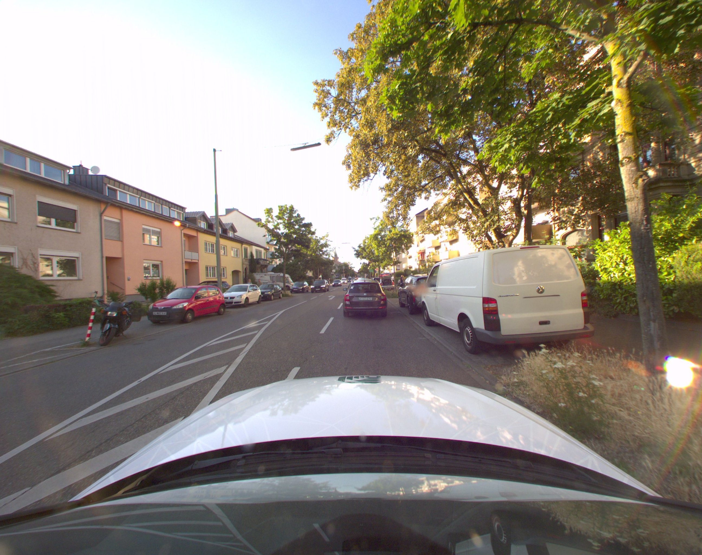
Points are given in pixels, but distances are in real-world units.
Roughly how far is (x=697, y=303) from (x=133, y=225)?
30.5 m

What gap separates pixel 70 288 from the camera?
1692 centimetres

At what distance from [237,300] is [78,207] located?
1280 cm

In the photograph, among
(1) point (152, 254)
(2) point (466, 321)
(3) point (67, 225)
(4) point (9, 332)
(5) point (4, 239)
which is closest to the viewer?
(2) point (466, 321)

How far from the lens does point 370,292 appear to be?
9.60m

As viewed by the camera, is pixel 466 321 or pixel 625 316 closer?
pixel 466 321

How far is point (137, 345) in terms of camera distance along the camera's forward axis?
718 cm

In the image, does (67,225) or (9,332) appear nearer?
(9,332)

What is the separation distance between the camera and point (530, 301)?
173 inches

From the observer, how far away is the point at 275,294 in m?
22.4

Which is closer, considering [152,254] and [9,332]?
[9,332]

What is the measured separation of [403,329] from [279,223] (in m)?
22.3

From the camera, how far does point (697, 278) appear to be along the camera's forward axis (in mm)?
5121

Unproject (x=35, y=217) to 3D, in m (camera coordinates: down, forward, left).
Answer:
(-3.35, 15.21, 18.56)

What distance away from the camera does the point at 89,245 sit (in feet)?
59.8

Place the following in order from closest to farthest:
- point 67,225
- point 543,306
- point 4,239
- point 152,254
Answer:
1. point 543,306
2. point 4,239
3. point 67,225
4. point 152,254

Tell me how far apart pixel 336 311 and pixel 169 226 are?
75.5 feet

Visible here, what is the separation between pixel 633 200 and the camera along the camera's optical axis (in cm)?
248

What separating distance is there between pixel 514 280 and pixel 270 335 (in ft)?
19.6

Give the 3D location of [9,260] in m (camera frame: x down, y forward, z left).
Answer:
(-0.84, 14.52, 19.13)

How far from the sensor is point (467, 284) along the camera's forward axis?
5.11 metres

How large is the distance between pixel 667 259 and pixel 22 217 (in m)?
27.1

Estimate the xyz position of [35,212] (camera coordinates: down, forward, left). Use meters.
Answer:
(-3.65, 15.27, 18.63)
